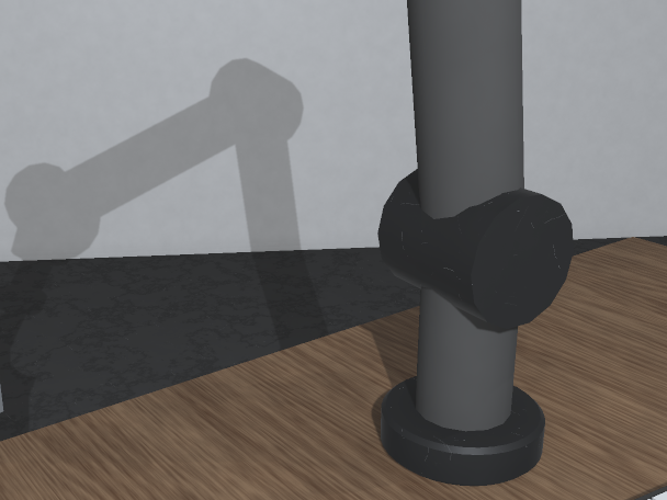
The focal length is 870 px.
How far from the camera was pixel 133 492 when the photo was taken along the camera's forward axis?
677 millimetres

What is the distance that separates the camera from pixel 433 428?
709mm

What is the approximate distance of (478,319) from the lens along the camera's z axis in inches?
26.55

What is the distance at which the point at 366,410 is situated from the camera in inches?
31.67

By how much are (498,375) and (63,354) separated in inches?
83.48

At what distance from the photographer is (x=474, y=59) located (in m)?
0.599

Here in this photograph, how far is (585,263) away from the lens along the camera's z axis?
118.9cm

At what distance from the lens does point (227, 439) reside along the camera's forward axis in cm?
75.4

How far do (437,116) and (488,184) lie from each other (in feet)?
0.206

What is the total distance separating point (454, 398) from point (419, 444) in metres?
0.046

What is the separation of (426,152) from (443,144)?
2.0 cm

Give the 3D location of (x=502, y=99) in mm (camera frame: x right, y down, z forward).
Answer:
(120, -107, 616)

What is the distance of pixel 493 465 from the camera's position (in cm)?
68.5

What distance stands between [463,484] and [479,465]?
0.021 m

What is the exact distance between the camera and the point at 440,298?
68.1 centimetres

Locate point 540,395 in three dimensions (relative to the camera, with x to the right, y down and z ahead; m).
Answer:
(0.197, 0.139, 0.837)

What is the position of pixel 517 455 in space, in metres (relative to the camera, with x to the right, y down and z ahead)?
(0.145, 0.162, 0.692)
